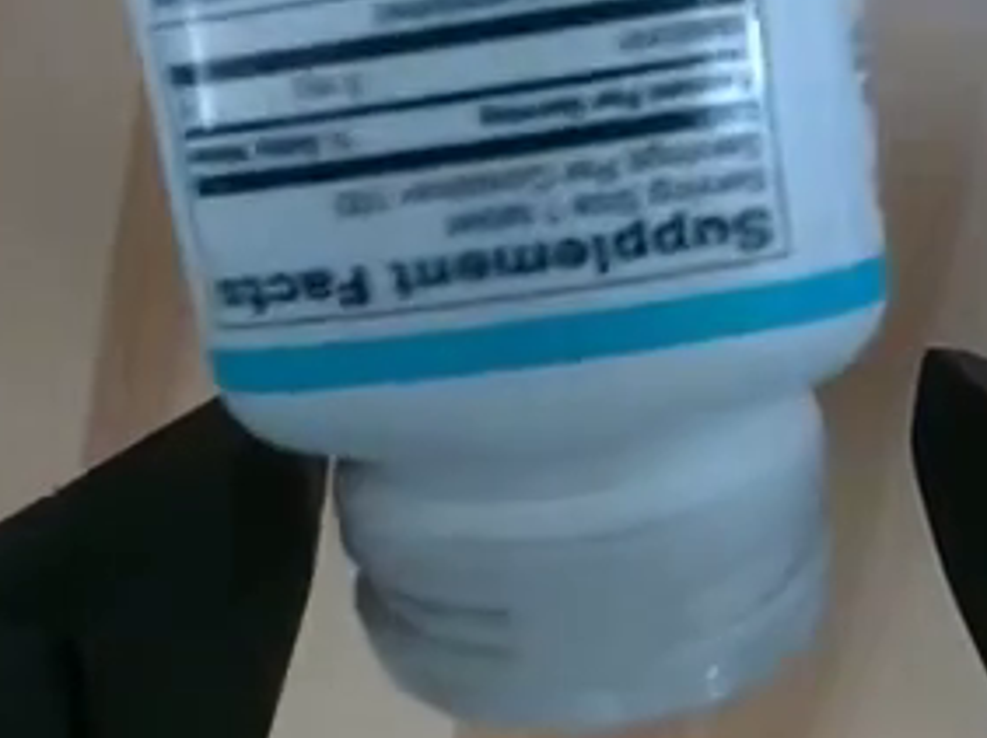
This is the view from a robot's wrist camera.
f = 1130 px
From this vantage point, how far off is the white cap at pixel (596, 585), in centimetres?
7.6 cm.
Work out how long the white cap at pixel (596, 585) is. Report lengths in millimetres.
34 mm.
